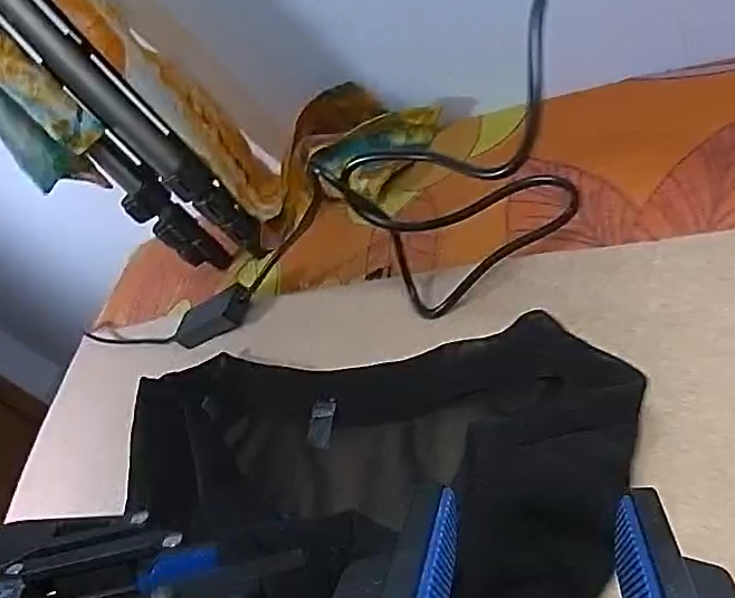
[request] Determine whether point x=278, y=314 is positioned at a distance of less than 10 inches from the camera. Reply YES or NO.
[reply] NO.
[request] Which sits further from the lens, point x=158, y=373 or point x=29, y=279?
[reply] Point x=29, y=279.
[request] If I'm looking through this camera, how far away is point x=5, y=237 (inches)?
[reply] 35 inches.
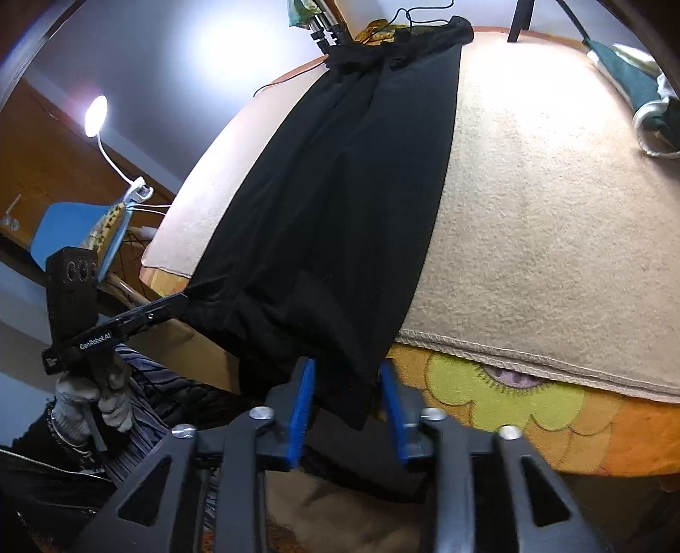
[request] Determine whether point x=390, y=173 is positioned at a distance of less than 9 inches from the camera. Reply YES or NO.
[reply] YES.
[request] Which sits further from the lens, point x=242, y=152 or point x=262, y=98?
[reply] Point x=262, y=98.
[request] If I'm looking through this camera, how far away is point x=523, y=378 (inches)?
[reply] 3 inches.
